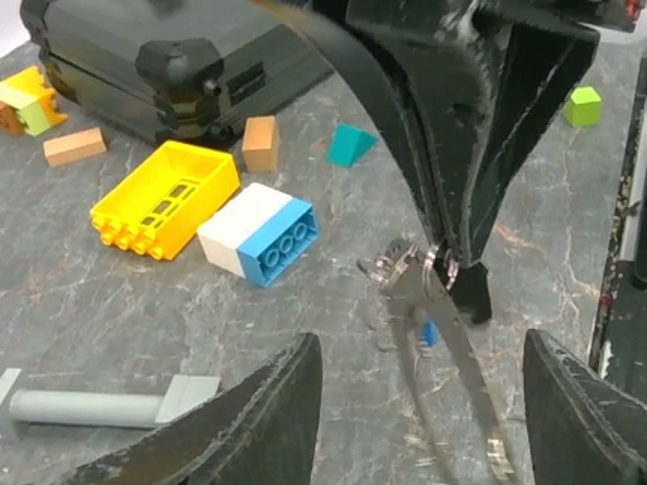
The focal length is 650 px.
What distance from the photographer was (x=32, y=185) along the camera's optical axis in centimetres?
61.7

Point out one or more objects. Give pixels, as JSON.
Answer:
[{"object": "keys", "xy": [467, 355]}]

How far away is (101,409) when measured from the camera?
0.396 m

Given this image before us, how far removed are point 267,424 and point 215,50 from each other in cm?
49.7

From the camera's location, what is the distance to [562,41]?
0.164 m

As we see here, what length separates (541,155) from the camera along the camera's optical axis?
54.5cm

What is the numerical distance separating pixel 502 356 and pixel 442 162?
26.8 cm

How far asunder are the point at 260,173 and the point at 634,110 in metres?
0.349

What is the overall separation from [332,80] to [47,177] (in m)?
0.281

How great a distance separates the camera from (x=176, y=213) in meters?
0.511

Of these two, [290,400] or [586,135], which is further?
[586,135]

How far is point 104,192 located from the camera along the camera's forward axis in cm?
59.2

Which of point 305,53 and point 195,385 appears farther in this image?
point 305,53

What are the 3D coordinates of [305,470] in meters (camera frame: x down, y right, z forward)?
(0.044, -0.003, 0.126)

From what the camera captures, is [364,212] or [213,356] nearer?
[213,356]

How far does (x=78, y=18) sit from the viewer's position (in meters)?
0.595

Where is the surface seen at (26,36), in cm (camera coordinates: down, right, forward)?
(-25.3, -36.1, 87.7)

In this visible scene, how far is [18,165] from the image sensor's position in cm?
64.2
